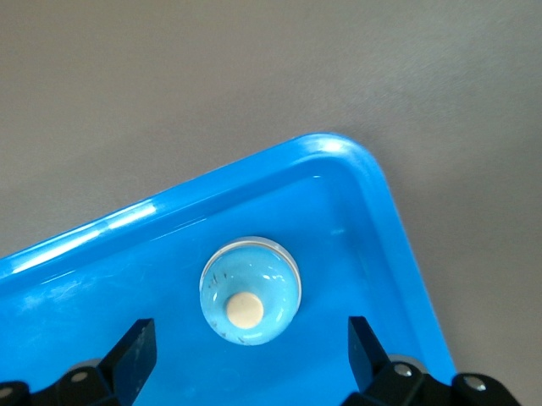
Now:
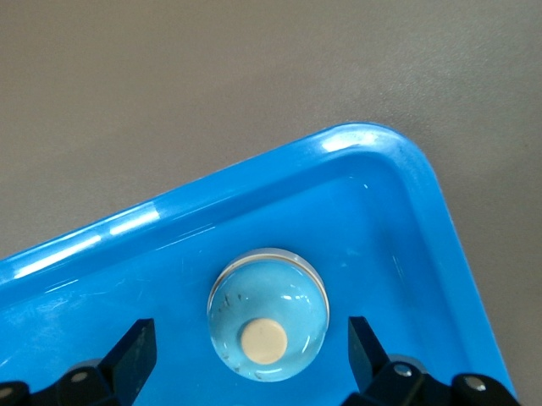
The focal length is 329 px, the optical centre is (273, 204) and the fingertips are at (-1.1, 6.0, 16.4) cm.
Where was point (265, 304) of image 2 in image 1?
[246, 281]
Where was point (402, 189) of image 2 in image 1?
[357, 187]
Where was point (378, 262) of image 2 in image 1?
[342, 248]
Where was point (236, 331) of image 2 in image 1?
[223, 304]
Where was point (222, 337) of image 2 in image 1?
[211, 309]
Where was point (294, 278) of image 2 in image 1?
[271, 261]
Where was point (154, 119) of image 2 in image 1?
[152, 127]
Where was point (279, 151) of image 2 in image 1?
[259, 156]
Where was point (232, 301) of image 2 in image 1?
[219, 279]
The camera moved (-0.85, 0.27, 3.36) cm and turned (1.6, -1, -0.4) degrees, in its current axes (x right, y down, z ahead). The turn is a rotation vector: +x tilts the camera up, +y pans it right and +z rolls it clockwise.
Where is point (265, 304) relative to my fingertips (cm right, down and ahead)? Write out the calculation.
Match in image 1: (246, 281)
Lens distortion: small
Corrected for the turn = (246, 281) rotated by (-1.6, 1, 0.4) degrees = (251, 290)
Shift in x = 251 - 265 = -14 px
Pixels from centre = 251 - 273 = -22 px
Depth = (focal length * move right - pixels from centre * move ahead) / shift = (329 * (-0.85) - (-22) * 3.36) / (-14) = (-279.65 - (-73.92)) / (-14) = -205.73 / (-14) = 14.7 cm
Right of the camera = (x - centre x) * depth / focal length = (265 - 273) * 14.7 / 329 = -0.4 cm
Down from the camera = (y - centre y) * depth / focal length = (304 - 204) * 14.7 / 329 = 4.5 cm
From the fingertips = (right, down, depth) - fingertips = (-0.4, 4.5, 14.7) - (-1.1, 6.0, 16.4) = (0.7, -1.5, -1.7) cm
Would closing now pinch that exact spot? maybe
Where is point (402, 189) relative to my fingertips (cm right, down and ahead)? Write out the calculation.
Match in image 1: (357, 187)
Lens distortion: small
Corrected for the turn = (357, 187) rotated by (-1.6, 1, 0.4) degrees = (363, 197)
Shift in x = 363 - 402 = -39 px
Pixels from centre = 363 - 273 = 90 px
Depth = (focal length * move right - pixels from centre * move ahead) / shift = (329 * (-0.85) - 90 * 3.36) / (-39) = (-279.65 - 302.4) / (-39) = -582.05 / (-39) = 14.9 cm
Right of the camera = (x - centre x) * depth / focal length = (402 - 273) * 14.9 / 329 = 5.8 cm
Down from the camera = (y - centre y) * depth / focal length = (189 - 204) * 14.9 / 329 = -0.7 cm
From the fingertips = (right, down, depth) - fingertips = (5.8, -0.7, 14.9) - (-1.1, 6.0, 16.4) = (6.9, -6.7, -1.5) cm
Would closing now pinch that exact spot? no
